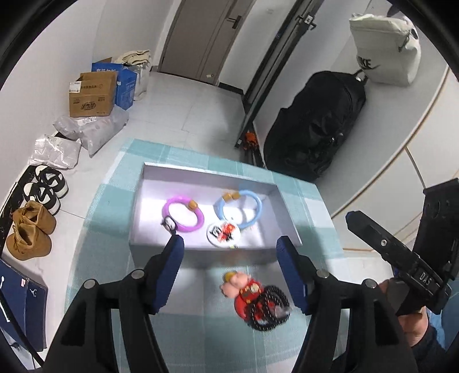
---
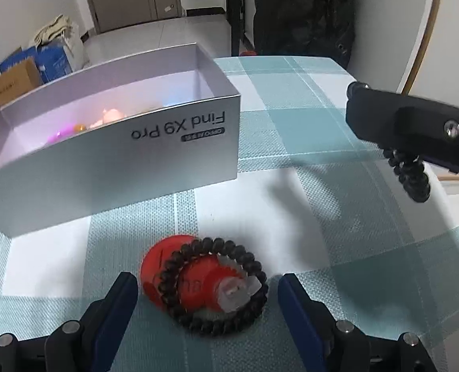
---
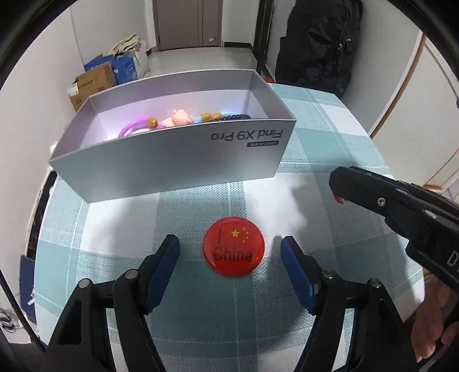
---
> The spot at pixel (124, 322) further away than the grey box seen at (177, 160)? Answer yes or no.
No.
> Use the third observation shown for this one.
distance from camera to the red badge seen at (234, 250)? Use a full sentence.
Seen from the camera, the red badge seen at (234, 250) lies at a depth of 4.5 inches.
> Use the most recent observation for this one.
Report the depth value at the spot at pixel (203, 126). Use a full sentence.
From where the picture was taken, the spot at pixel (203, 126) is about 3.7 inches away.
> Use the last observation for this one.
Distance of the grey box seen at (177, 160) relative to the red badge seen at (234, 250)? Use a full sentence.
Going straight from the red badge seen at (234, 250) to the grey box seen at (177, 160) covers 2.8 inches.
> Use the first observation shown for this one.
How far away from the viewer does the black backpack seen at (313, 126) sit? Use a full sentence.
The depth of the black backpack seen at (313, 126) is 17.5 inches.
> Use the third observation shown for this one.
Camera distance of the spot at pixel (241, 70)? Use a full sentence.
The photo places the spot at pixel (241, 70) at a depth of 5.7 inches.
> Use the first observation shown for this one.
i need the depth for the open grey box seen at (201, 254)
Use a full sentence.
The camera is separated from the open grey box seen at (201, 254) by 6.0 inches.
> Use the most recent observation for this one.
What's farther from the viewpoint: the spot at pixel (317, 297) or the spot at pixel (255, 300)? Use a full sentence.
Of the pair the spot at pixel (317, 297) and the spot at pixel (255, 300), the one farther out is the spot at pixel (255, 300).
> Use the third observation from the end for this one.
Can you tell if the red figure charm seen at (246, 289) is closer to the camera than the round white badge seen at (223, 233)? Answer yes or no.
Yes.
